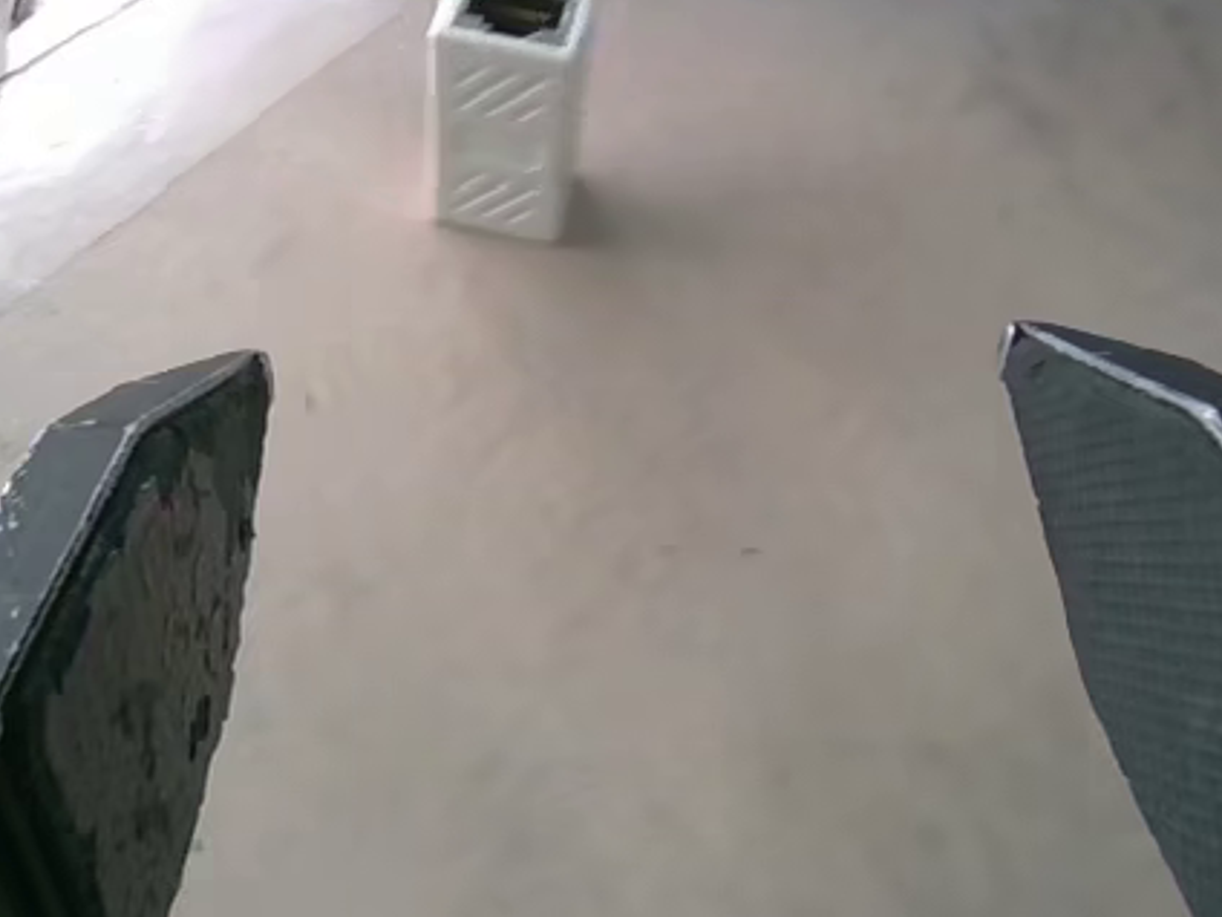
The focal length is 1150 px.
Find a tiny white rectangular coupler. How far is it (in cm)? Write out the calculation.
Location: (508, 105)
Edge pixels: (430, 95), (582, 110)
Size in pixels = sqrt((582 - 430)^2 + (110 - 95)^2) = 153 px
Actual size: about 2.1 cm
Distance from the camera = focal length * actual size / size in pixels = 1150 * 2.1 / 153 = 15.8 cm
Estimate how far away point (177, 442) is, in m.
0.08
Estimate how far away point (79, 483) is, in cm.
6.9
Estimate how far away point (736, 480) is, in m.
0.14
